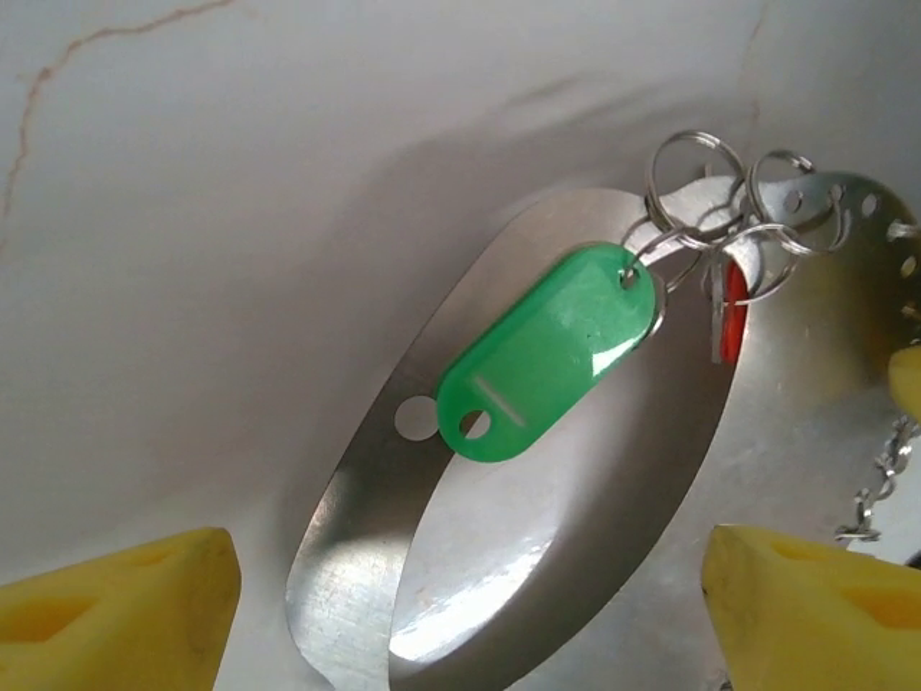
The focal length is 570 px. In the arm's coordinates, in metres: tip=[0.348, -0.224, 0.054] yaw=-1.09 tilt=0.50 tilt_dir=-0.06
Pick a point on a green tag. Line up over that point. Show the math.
Green tag: at (547, 353)
Going straight down, the gripper lands at: (429, 496)
Gap right in the image ≈ 0.019 m
Gap up in the image ≈ 0.032 m
Image right, in the arm's axes = (cos(yaw), sin(yaw)) = (cos(-1.09), sin(-1.09)) = (0.462, -0.887)
Image up, in the arm's axes = (-sin(yaw), cos(yaw)) = (0.887, 0.462)
Move = gap right × image right + gap up × image up = 0.019 × (0.462, -0.887) + 0.032 × (0.887, 0.462) = (0.037, -0.002) m
Goal = tip + move = (0.348, -0.224) + (0.037, -0.002) = (0.385, -0.226) m
Distance to move = √(0.037² + (-0.002)²) = 0.037 m
Lined up before moving (within 0.02 m)? 0.037 ≥ 0.02, so no
